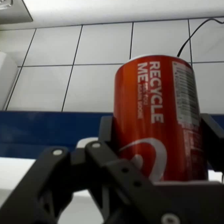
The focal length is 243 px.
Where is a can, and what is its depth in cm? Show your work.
Position in the image: (154, 94)
Edges: (114, 125), (199, 114)
Apparent size = √((199 - 114)² + (125 - 114)²) = 86 px
Physical size ≈ 5.1 cm
Depth = focal length × physical size / apparent size = 243 × 5.1 / 86 = 14.4 cm
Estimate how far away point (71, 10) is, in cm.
91.7
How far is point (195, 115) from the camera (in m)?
0.143
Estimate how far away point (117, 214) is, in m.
0.083
